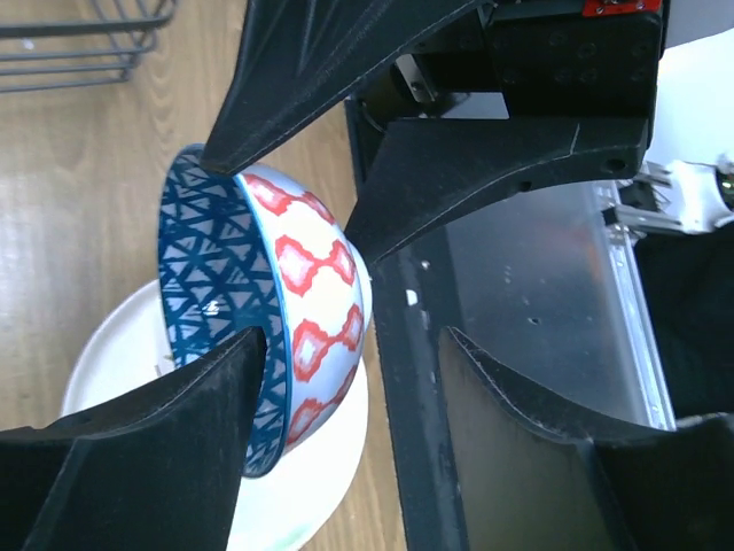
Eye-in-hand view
* **the cream plate at pixel (283, 505) horizontal side vs hand:** left
